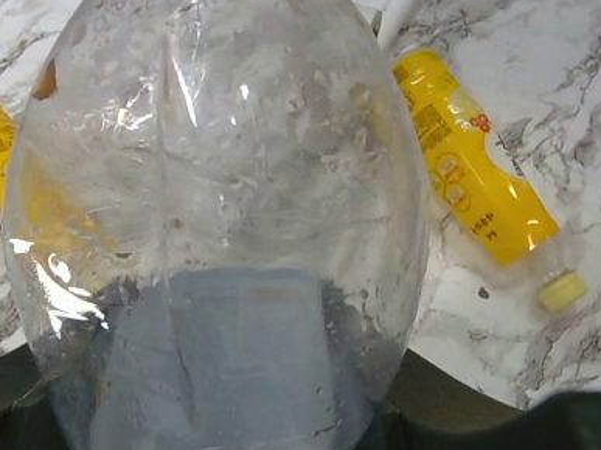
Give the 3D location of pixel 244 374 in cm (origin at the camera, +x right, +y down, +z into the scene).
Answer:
(-0.7, 1.8, 7.3)

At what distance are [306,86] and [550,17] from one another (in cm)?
59.5

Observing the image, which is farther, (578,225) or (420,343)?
(578,225)

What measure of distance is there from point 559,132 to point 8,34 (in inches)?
21.45

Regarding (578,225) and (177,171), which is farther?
(578,225)

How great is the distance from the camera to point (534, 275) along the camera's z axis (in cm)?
47.0

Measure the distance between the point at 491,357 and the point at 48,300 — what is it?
41.0cm

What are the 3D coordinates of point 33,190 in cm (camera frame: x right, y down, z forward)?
(-3.6, -0.5, 7.9)

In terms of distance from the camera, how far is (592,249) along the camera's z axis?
0.48 m

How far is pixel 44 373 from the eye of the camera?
0.266ft

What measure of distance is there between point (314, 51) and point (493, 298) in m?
0.42

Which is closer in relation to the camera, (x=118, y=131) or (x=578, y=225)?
(x=118, y=131)

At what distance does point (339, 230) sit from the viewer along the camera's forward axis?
7.8 centimetres

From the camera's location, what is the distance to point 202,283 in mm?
73

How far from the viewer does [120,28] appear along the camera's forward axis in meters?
0.07

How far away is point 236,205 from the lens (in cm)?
7.2

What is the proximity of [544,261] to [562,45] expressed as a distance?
0.22 meters

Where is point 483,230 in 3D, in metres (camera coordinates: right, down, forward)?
(0.131, 0.004, 0.450)

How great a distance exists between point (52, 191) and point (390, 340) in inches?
1.94

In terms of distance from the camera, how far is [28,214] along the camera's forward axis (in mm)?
80

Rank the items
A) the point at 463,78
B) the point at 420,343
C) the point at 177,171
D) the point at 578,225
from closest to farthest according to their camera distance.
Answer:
1. the point at 177,171
2. the point at 420,343
3. the point at 578,225
4. the point at 463,78

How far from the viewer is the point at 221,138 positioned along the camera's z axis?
0.07m

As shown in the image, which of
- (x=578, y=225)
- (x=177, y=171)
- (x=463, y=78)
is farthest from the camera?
(x=463, y=78)
